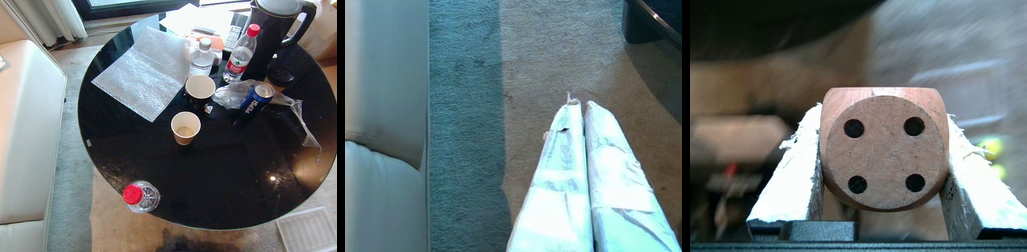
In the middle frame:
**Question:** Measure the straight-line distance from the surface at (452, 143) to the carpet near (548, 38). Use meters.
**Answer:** roughly 0.324m

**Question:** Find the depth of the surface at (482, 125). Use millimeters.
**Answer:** roughly 802mm

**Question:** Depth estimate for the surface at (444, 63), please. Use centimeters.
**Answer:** roughly 85.5cm

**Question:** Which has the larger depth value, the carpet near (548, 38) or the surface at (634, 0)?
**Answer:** the carpet near (548, 38)

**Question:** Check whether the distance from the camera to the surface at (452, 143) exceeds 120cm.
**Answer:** no

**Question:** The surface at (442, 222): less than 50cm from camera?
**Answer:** no

